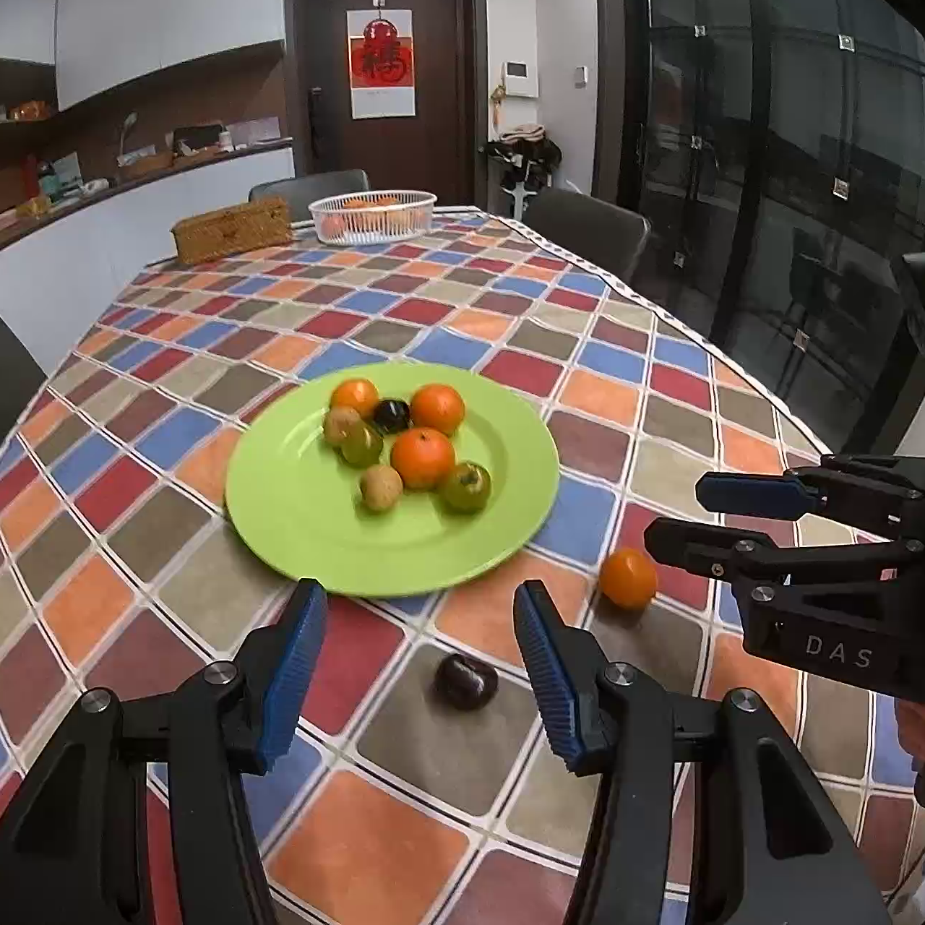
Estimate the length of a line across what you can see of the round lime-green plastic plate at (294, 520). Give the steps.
Physical size ~ 21.4 cm
Edges: (224, 500), (558, 458)
Size in the image = sqrt((558 - 224)**2 + (500 - 458)**2) = 337 px
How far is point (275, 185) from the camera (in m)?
1.027
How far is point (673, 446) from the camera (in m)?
0.316
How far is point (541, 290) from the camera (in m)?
0.554
